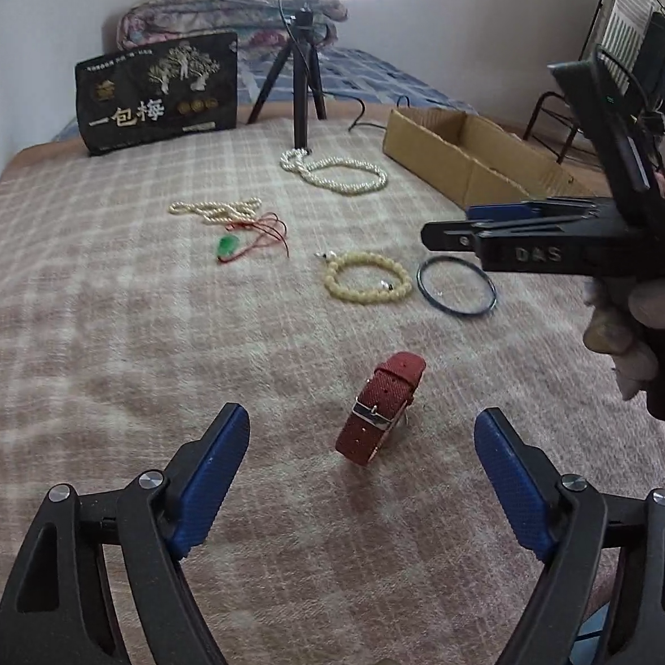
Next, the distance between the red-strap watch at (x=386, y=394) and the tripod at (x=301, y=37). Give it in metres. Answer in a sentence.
The vector from the red-strap watch at (x=386, y=394) to the tripod at (x=301, y=37) has a length of 0.437 m.
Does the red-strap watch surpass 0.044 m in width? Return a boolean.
False
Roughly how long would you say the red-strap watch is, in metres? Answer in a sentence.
The actual length of the red-strap watch is close to 0.061 m.
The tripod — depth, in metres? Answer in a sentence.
The distance from the camera to the tripod comes out to 0.331 m.
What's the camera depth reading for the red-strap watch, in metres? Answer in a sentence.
The red-strap watch has a depth from the camera of 0.154 m.
